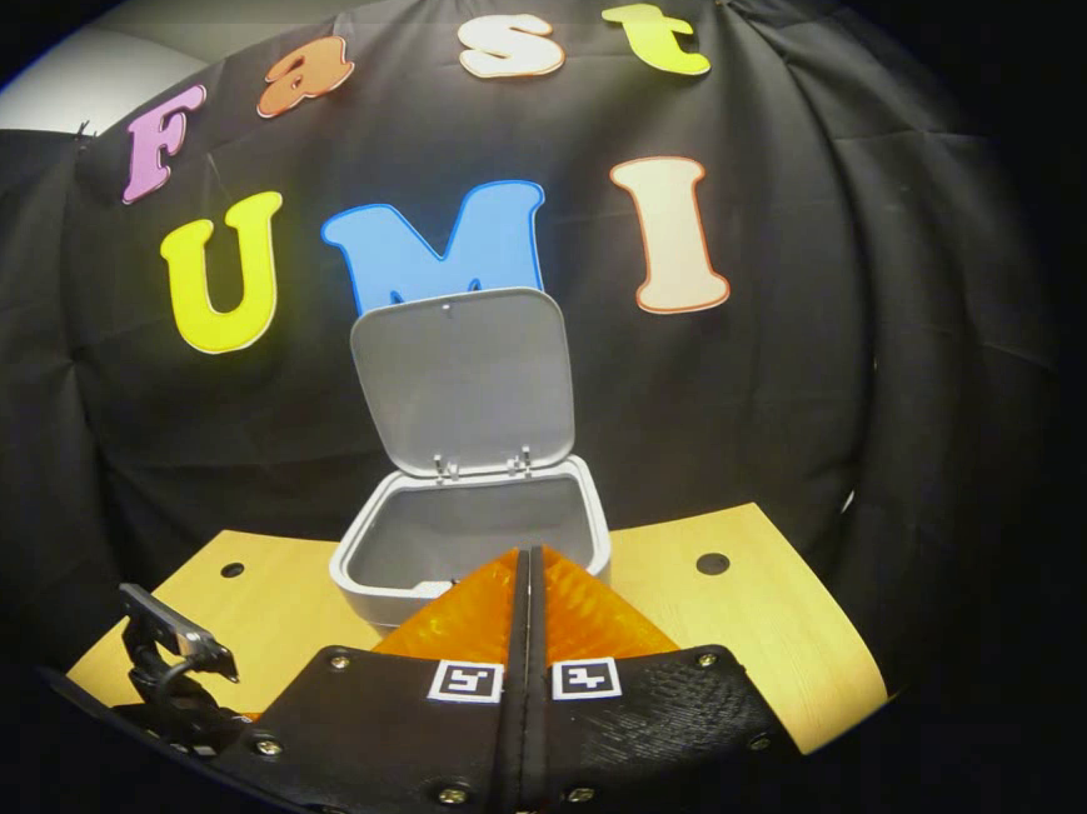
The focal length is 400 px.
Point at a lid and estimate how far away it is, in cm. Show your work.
Position in the image: (459, 356)
Opposite edges: (366, 398), (569, 370)
Apparent size = sqrt((569 - 366)**2 + (398 - 370)**2) = 205 px
Physical size ~ 18.8 cm
Depth = focal length * physical size / apparent size = 400 * 18.8 / 205 = 36.7 cm
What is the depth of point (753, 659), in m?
0.308
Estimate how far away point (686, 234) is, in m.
0.576
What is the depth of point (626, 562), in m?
0.551
